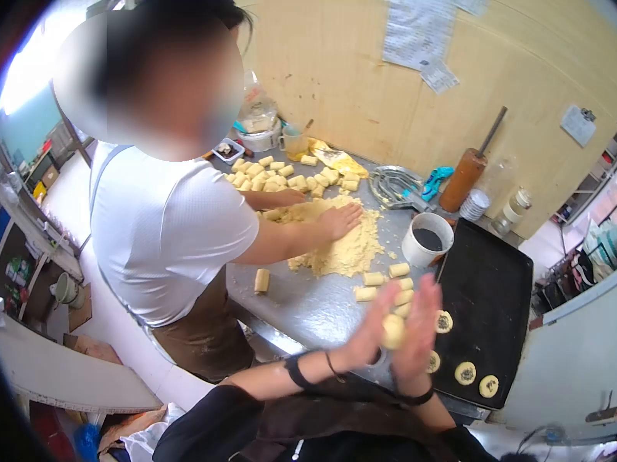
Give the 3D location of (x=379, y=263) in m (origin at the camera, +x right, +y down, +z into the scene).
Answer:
(0.229, 0.105, 0.746)

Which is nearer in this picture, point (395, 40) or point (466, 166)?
point (395, 40)

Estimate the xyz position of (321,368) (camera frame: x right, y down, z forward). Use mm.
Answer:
(15, 220, 335)

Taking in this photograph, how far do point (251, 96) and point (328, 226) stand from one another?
0.77 metres

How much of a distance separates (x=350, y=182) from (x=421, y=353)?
745 mm

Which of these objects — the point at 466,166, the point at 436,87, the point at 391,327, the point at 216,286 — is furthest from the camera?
the point at 466,166

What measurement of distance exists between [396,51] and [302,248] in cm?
69.1

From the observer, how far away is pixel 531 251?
59.03 inches

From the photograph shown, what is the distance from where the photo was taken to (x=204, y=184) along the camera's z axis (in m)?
0.24

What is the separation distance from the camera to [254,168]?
0.96 metres

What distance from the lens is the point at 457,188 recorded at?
0.76 m

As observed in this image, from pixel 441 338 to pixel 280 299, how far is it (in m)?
0.49

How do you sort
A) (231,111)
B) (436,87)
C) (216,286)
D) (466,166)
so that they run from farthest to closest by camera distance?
(466,166) > (436,87) > (216,286) > (231,111)

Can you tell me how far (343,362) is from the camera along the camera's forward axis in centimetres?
32.5

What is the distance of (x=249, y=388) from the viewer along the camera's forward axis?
1.082 ft

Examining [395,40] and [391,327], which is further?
[395,40]

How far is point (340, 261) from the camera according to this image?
719 millimetres

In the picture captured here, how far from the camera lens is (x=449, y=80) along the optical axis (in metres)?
0.55

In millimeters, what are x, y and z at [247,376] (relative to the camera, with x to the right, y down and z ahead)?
(-114, 254, 353)

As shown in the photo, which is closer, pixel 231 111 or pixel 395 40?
pixel 231 111

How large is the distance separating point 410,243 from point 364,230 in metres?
0.16

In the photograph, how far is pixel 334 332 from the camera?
631 mm

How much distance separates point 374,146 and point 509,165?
0.56 meters
